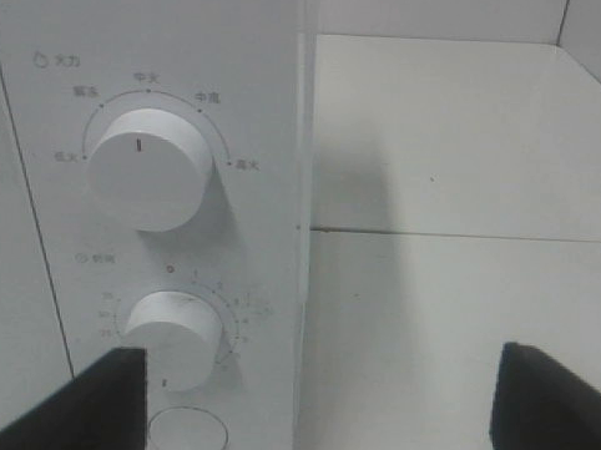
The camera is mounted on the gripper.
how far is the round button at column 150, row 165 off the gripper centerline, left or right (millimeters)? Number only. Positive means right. -51
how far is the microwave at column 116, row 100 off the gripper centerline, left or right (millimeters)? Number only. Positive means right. -63
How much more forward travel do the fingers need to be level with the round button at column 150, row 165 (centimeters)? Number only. 8.8
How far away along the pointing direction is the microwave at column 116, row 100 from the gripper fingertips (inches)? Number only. 4.0
